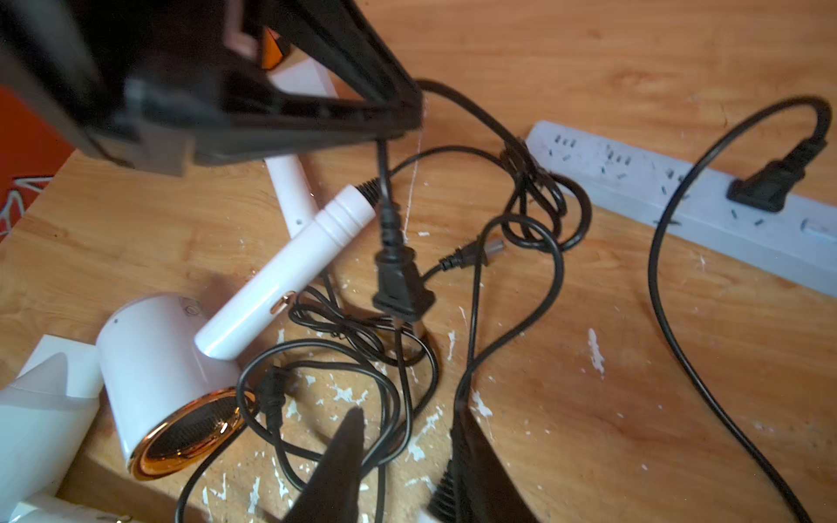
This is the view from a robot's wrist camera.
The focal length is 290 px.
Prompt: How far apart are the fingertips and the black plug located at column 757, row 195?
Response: 26.6 centimeters.

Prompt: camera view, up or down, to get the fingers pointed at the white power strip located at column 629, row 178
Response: Up.

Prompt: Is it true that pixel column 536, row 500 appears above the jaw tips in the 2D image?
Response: No.

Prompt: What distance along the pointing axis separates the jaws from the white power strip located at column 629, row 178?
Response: 17.0 centimeters.

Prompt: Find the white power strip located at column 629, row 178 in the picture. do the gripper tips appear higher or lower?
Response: Lower.

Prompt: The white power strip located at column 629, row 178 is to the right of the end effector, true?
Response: Yes.

